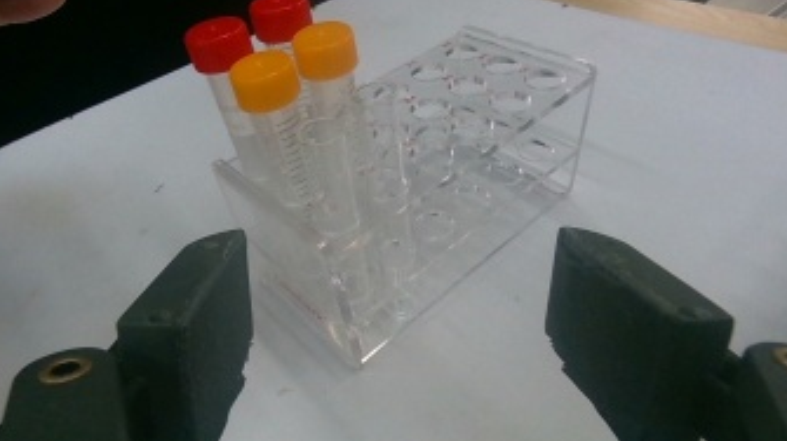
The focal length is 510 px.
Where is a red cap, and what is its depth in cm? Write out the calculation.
Position in the image: (217, 38)
Edges: (191, 54), (247, 35)
Size in the image = √((247 − 191)² + (54 − 35)²) = 59 px
Real size ≈ 1.9 cm
Distance = focal length × real size ÷ size in the image = 510 × 1.9 ÷ 59 = 16.4 cm
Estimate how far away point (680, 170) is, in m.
0.28
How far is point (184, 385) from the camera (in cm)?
7.2
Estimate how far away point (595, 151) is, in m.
0.30
